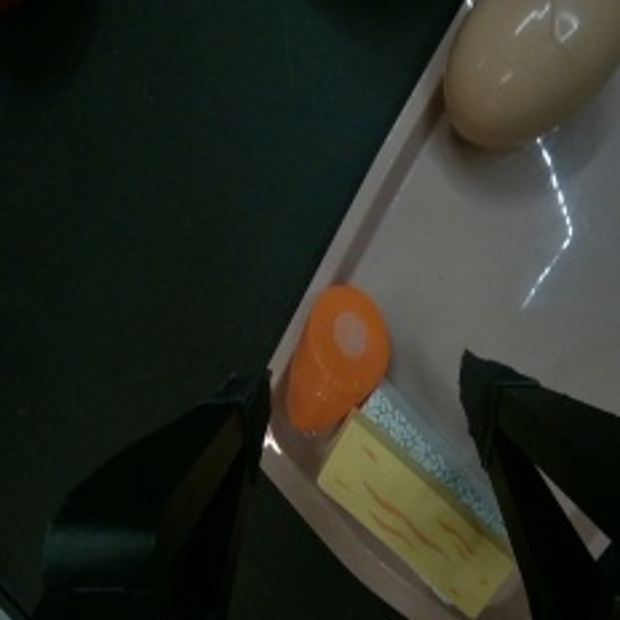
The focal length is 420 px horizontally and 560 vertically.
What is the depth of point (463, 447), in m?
0.204
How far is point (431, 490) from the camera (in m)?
0.162
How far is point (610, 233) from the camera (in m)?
0.185
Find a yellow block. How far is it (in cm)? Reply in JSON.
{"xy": [420, 517], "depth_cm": 16.6}
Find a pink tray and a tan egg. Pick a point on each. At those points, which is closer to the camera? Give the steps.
Pink tray: at (575, 284), depth ≈ 18.9 cm
Tan egg: at (538, 57), depth ≈ 14.2 cm
Comparison: 14.2 < 18.9
Answer: tan egg
